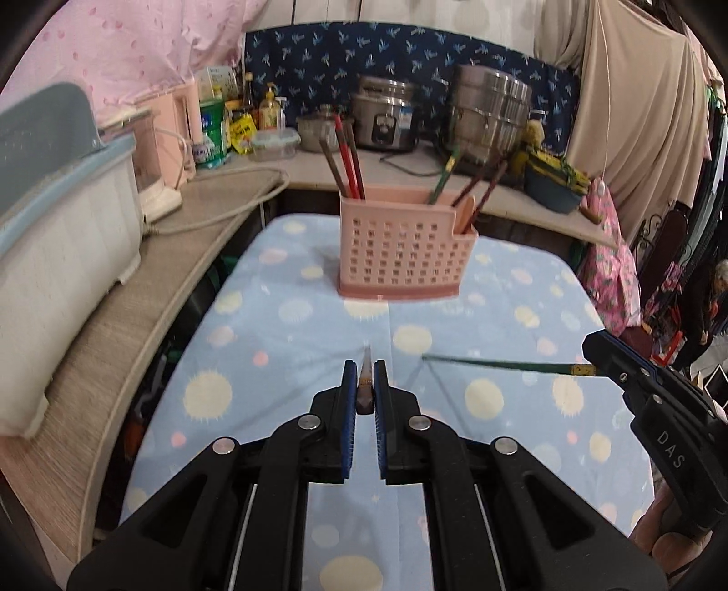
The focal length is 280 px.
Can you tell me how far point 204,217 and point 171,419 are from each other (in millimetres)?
337

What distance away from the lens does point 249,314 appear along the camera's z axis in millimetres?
359

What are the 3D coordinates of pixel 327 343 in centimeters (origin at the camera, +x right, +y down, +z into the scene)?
(-4.6, 6.0, 33.8)

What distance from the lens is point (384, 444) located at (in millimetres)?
70

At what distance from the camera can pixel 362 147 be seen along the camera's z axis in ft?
2.806

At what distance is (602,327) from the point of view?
0.394 m

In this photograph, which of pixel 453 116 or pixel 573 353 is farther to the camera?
pixel 453 116

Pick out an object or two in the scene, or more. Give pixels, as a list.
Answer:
- green chopstick [500, 364]

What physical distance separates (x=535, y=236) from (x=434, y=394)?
0.765 m

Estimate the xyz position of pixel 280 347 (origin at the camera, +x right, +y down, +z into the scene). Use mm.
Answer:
(-103, 64, 328)

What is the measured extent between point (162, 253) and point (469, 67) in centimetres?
90.4

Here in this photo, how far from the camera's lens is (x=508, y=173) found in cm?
77.4

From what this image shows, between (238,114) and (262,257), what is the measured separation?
2.285 ft

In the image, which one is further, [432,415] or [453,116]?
[453,116]

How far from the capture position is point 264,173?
579 millimetres

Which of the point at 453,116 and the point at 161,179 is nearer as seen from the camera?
the point at 161,179

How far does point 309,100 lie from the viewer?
0.981 meters

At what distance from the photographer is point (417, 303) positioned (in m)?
0.403
